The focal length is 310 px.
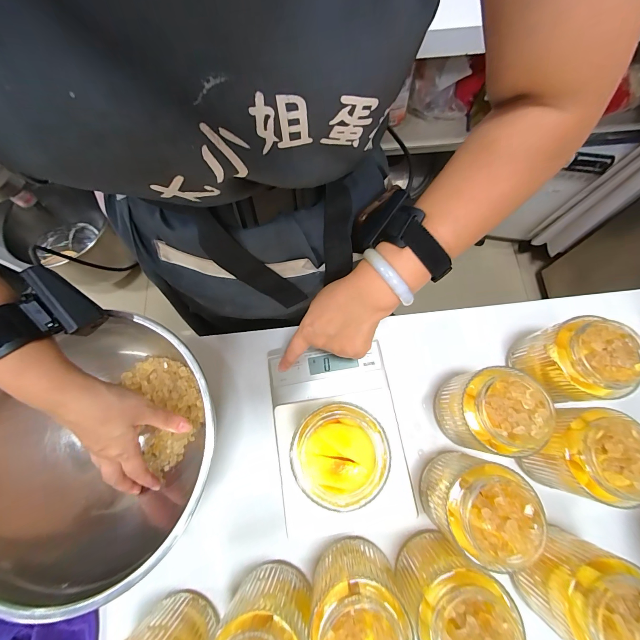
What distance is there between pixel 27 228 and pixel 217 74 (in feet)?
4.25

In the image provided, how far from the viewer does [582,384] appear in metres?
0.31

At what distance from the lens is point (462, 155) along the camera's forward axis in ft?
0.82

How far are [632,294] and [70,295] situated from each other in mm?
684

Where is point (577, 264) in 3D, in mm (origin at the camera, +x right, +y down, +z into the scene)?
(942, -205, 1128)

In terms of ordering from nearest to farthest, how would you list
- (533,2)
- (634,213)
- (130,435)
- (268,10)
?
(268,10)
(533,2)
(130,435)
(634,213)

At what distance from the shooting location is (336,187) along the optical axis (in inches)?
11.56

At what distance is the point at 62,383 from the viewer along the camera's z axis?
265 millimetres

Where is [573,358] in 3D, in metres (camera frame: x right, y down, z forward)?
(0.255, 0.039, 0.309)

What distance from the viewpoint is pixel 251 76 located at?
0.534 feet

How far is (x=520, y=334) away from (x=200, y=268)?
412 millimetres

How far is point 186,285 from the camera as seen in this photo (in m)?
0.36

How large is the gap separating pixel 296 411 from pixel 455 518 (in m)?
0.18

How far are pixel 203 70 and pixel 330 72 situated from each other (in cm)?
6.6

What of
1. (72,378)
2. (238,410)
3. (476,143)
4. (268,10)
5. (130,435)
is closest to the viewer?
(268,10)

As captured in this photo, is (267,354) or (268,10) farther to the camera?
(267,354)

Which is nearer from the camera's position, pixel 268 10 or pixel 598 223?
pixel 268 10

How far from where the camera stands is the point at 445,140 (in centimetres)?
89.8

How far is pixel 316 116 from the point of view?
18.6 cm

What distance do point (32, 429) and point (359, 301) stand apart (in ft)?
1.30

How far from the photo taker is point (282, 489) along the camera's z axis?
1.155 ft

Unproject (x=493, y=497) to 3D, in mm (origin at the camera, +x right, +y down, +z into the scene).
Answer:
(151, 155, 268)

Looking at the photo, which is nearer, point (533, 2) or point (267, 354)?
point (533, 2)
